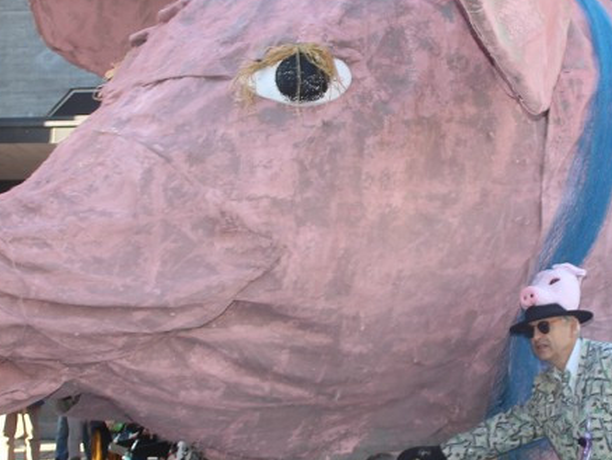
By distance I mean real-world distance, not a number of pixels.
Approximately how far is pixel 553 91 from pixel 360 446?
119cm

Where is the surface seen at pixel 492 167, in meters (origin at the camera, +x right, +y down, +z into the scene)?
(0.53, -0.18, 3.38)

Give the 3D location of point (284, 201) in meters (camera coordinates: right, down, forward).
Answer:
(-0.05, -0.08, 3.15)

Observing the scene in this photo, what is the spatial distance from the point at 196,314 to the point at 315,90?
0.70 meters

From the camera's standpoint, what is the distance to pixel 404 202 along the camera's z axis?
3262 mm

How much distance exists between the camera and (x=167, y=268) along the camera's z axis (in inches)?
120

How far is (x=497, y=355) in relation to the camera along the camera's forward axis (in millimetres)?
3538

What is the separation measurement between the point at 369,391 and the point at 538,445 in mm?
648

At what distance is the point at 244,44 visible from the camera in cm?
332

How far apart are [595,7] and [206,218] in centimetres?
152

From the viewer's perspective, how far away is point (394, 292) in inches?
128

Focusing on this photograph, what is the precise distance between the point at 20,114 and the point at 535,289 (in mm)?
12475

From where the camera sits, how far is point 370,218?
10.6 feet

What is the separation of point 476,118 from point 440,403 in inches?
33.7

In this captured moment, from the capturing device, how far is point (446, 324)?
3371 millimetres

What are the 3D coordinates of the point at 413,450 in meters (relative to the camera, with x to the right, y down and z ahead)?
(0.33, 0.67, 3.58)

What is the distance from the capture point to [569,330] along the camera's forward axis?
3329 mm

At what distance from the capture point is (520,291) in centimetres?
342
